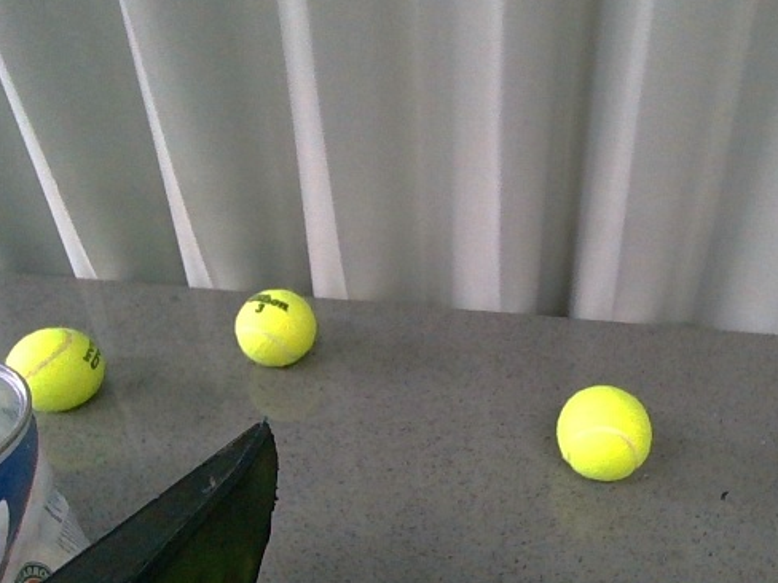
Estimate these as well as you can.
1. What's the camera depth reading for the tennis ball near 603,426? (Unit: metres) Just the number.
0.445
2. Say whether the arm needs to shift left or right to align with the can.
left
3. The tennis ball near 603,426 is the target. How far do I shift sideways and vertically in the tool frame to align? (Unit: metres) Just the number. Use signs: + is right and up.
(0.078, -0.228)
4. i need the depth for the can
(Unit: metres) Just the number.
0.224
